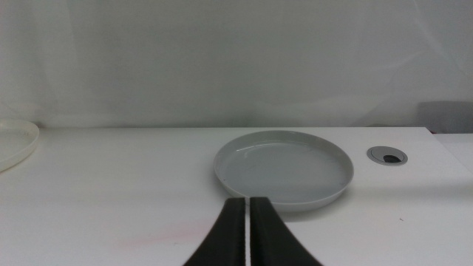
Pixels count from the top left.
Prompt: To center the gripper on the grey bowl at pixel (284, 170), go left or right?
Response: Right

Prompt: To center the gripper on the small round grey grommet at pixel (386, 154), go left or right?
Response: Right

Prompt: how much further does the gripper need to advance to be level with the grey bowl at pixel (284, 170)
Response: Approximately 0.314 metres

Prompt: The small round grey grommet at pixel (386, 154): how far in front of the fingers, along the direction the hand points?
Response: Approximately 0.362 metres

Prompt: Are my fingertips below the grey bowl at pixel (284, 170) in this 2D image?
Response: Yes

